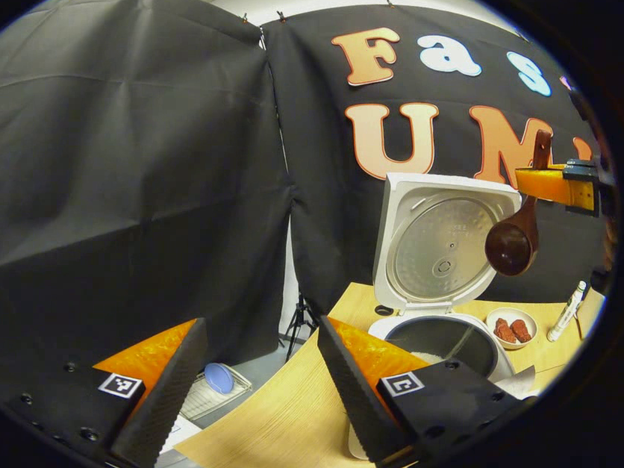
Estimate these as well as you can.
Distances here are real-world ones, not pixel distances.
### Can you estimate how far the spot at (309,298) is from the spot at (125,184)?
Approx. 105.9 centimeters.

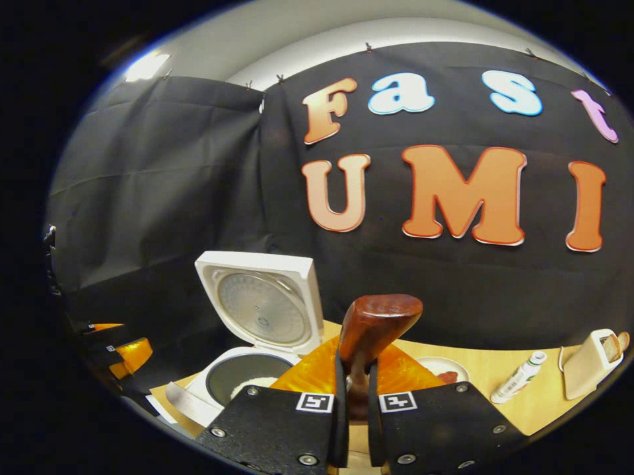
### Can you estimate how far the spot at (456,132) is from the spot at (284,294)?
Approx. 66.2 centimeters.

